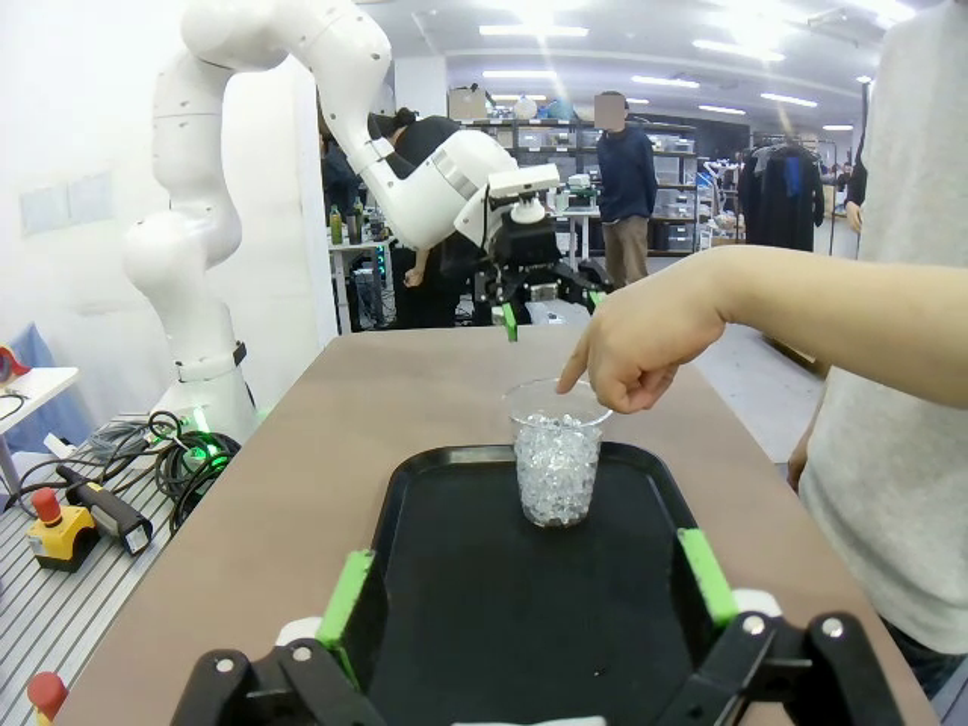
Prompt: Is the cup narrow enough for the fingers, given they open to 4 inches?
Response: yes

Prompt: Could you work out how the tray at (522, 623) must move to reach the cup at (555, 427), in terms of the camera's left/right, up/down and forward/back? (Unit: inches) A rough figure will do. Use signs: + is right and up and forward.
Response: (1, 5, 2)

